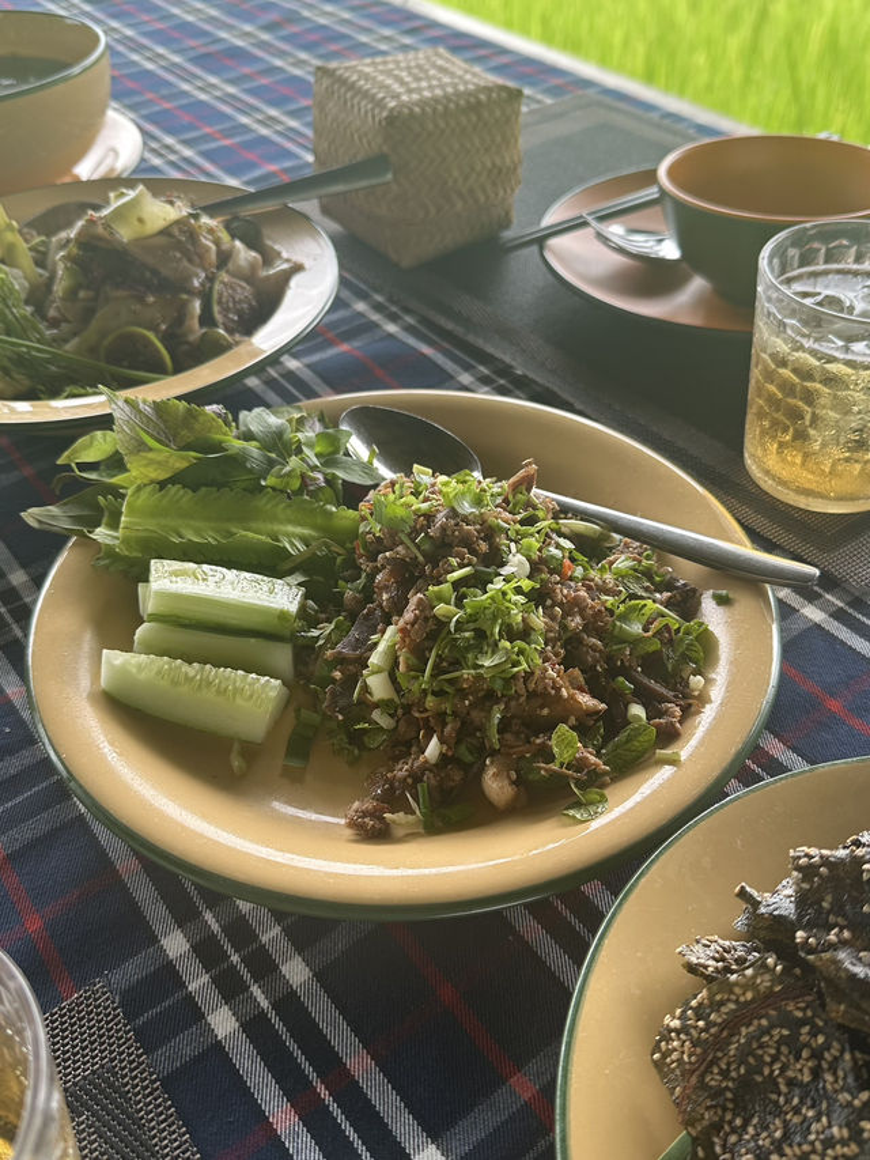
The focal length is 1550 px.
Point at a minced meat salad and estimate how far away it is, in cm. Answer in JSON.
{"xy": [502, 652], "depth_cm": 48.7}
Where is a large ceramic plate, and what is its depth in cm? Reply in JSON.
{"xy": [307, 811], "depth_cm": 49.2}
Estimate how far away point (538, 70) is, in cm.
102.0
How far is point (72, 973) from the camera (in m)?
0.47
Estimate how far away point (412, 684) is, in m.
0.50
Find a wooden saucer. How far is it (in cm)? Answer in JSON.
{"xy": [628, 272], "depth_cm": 73.9}
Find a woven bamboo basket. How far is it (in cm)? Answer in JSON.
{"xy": [420, 147], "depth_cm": 76.2}
